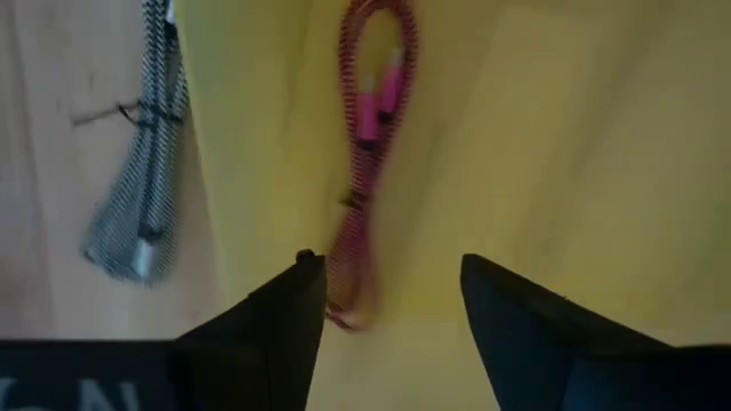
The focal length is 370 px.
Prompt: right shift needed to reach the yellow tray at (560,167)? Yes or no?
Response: yes

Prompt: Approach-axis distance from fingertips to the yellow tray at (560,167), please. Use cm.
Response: 7.0 centimeters

